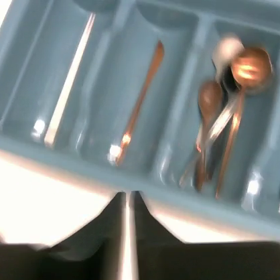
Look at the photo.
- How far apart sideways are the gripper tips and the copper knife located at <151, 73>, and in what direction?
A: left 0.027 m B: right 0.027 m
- B
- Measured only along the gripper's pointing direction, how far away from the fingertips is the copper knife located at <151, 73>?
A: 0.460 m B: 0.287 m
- B
